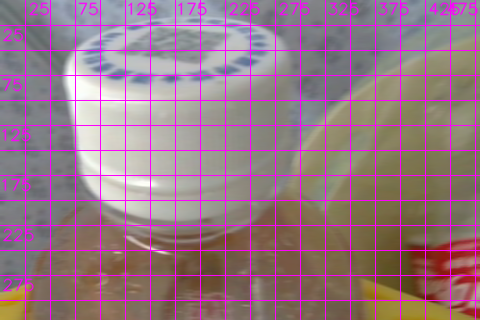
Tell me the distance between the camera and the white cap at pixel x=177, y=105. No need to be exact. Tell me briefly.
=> Its depth is about 60mm.
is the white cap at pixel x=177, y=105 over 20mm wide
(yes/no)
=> yes
